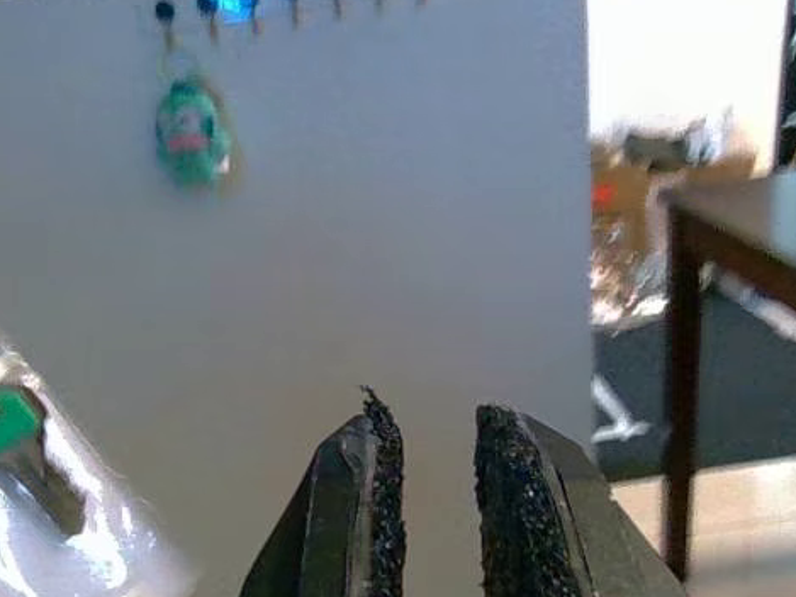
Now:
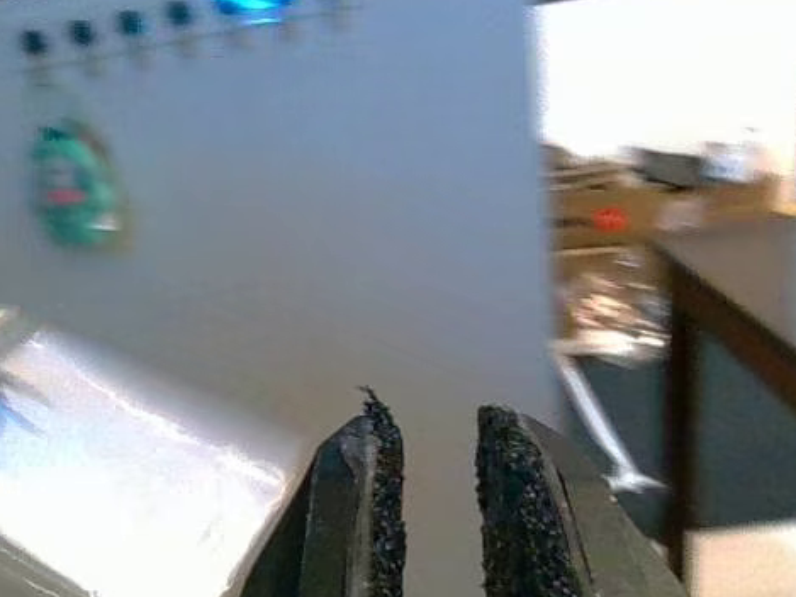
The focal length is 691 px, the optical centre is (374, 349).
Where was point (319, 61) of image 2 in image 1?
[410, 32]
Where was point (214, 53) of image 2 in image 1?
[321, 22]
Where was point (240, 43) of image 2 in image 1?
[343, 14]
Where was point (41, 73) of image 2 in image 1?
[170, 37]
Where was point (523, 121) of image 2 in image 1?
[577, 87]
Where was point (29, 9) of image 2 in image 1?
out of view
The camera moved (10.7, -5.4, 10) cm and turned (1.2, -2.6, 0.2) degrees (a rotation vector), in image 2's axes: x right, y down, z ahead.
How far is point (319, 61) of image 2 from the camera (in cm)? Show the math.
In image 1: (410, 32)
Lens distortion: small
Corrected for the turn = (410, 32) rotated by (-1.2, 2.6, -0.2) degrees = (440, 48)
Shift in x = 440 - 319 = 121 px
Pixels from centre = 440 - 374 = 66 px
Depth = (focal length * move right - pixels from centre * move ahead) / shift = (691 * 10.7 - 66 * 10) / 121 = (7393.7 - 660) / 121 = 6733.7 / 121 = 55.7 cm
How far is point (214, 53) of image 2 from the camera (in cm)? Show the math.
In image 1: (321, 22)
Lens distortion: small
Corrected for the turn = (321, 22) rotated by (-1.2, 2.6, -0.2) degrees = (352, 40)
Shift in x = 352 - 214 = 138 px
Pixels from centre = 352 - 374 = -22 px
Depth = (focal length * move right - pixels from centre * move ahead) / shift = (691 * 10.7 - (-22) * 10) / 138 = (7393.7 - (-220)) / 138 = 7613.7 / 138 = 55.2 cm
